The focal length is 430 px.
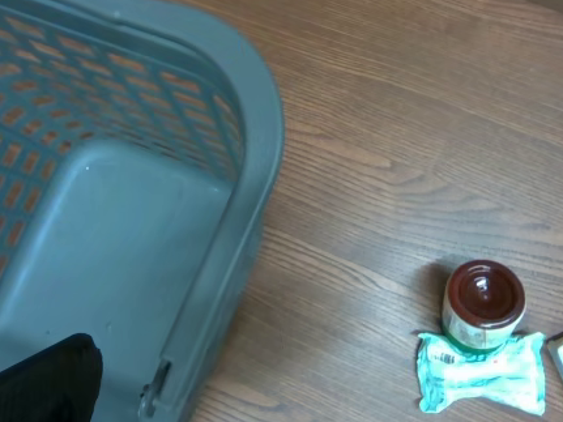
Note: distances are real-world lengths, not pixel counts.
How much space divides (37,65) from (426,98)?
37.9 centimetres

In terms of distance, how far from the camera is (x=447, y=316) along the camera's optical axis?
1.240ft

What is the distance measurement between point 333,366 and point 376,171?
0.705 ft

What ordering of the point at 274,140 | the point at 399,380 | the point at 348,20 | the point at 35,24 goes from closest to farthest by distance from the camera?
the point at 274,140 < the point at 35,24 < the point at 399,380 < the point at 348,20

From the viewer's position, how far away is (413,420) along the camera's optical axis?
0.421 m

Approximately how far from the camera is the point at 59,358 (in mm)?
86

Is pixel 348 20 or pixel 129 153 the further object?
pixel 348 20

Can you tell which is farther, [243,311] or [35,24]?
[243,311]

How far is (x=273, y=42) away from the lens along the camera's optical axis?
0.512m

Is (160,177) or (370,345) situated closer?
(370,345)

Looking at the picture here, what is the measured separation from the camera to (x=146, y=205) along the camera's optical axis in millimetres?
465

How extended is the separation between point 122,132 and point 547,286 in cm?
46.9

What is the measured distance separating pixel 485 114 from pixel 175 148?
34.2cm

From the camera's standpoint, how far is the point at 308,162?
18.92 inches

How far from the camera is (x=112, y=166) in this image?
47.6 centimetres

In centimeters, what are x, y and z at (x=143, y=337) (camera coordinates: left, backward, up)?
(13.8, -44.1, -12.7)

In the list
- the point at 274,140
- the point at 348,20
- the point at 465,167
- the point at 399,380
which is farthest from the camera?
the point at 348,20

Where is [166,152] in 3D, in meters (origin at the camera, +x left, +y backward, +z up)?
(0.116, -0.444, 0.060)

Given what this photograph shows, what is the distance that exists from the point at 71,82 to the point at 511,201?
0.436 metres

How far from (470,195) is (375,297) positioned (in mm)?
155

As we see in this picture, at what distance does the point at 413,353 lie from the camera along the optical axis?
1.416 ft

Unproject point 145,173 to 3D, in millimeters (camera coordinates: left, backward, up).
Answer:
(144, -470, 41)

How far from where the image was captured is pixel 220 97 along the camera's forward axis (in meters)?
0.232
